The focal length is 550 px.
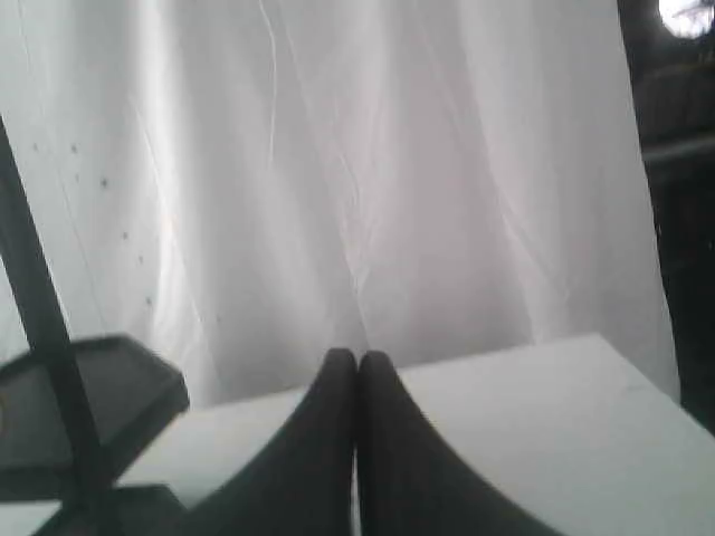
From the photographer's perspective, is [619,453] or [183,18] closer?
[619,453]

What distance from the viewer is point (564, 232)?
32.97 inches

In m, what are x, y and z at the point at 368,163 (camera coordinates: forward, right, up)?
(0.822, 0.018, 0.121)

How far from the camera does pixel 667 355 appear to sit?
2.864ft

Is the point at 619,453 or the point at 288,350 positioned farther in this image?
the point at 288,350

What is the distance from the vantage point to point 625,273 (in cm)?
85.0

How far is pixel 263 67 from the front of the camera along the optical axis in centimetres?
80.2

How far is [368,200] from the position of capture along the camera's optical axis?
32.67 inches

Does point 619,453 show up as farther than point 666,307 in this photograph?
No

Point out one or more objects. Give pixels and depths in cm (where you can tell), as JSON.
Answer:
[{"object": "rack shelf", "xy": [94, 401]}, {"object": "curtain", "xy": [592, 201], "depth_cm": 83.0}]

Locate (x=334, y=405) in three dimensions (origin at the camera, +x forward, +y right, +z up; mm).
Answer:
(88, -3, -26)

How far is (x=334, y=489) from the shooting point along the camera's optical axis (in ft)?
0.218

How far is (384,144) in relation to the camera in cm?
81.7

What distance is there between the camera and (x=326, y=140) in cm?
81.8

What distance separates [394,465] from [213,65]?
2.672 ft

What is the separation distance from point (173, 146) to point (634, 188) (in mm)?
691

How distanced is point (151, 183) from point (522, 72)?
0.573 metres

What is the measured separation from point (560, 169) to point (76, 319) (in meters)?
0.787
